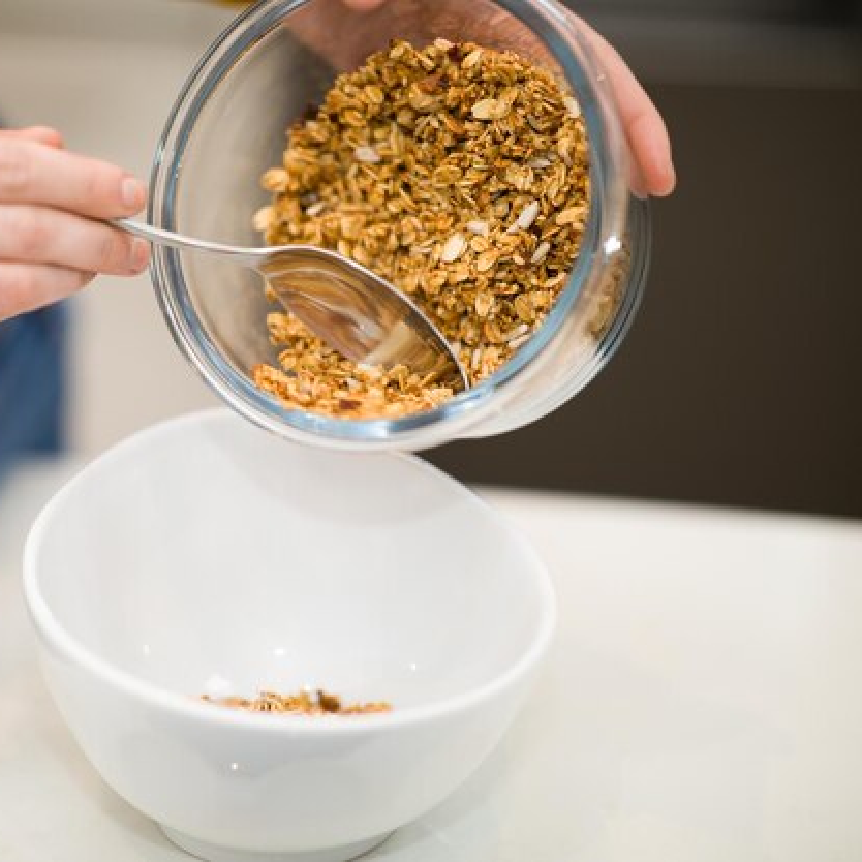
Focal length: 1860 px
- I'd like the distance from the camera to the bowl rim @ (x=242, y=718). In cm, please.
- The depth is 43.8cm.
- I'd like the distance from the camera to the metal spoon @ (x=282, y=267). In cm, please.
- The depth is 52.2cm.
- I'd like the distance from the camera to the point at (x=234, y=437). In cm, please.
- The depth is 55.2cm.
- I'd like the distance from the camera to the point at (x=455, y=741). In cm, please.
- The depth is 45.1cm.
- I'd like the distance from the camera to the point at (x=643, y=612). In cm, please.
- The depth is 59.5cm.
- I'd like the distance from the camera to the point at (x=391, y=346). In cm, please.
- The depth is 52.3cm.
